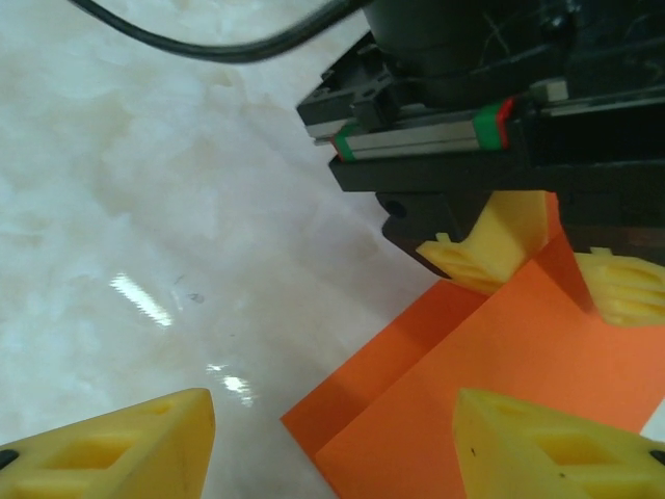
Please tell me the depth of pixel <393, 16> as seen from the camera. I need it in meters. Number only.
0.074
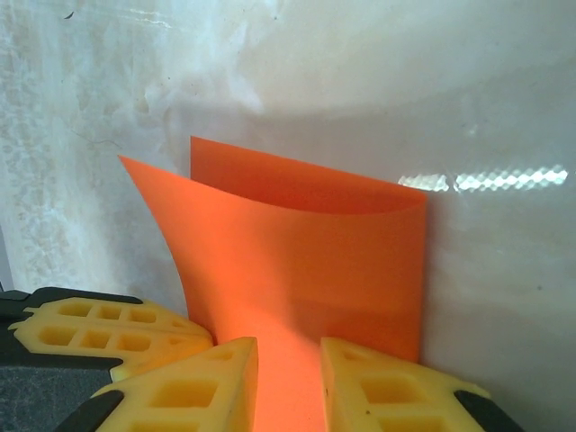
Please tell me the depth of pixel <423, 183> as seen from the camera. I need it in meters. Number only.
0.069
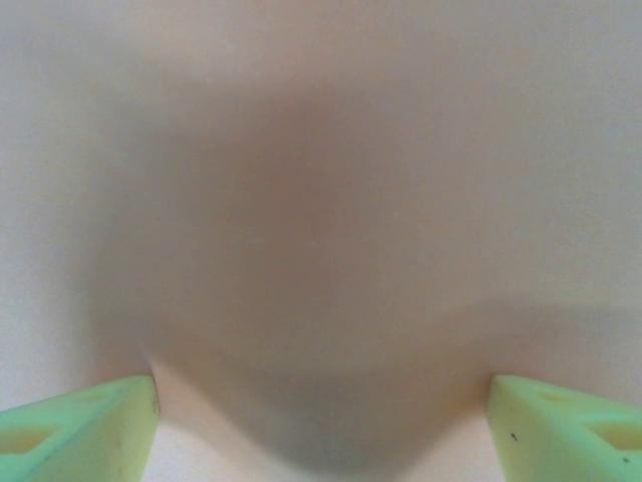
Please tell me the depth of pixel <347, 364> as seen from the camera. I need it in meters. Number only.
0.092
